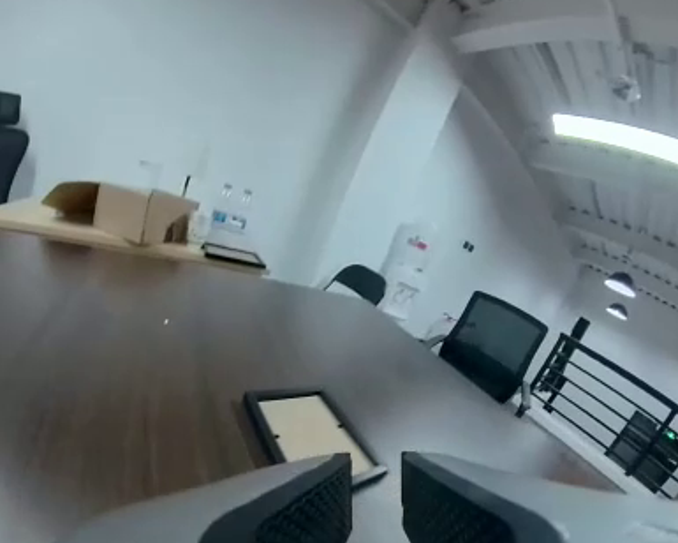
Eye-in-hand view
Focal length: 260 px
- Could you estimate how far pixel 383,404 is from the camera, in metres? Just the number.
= 0.349
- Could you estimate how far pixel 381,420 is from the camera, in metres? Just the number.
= 0.310
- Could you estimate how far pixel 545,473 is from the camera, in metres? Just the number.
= 0.262
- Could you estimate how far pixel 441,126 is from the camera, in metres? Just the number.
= 1.799
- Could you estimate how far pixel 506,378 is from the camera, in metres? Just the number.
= 1.051
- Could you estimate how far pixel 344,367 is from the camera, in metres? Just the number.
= 0.423
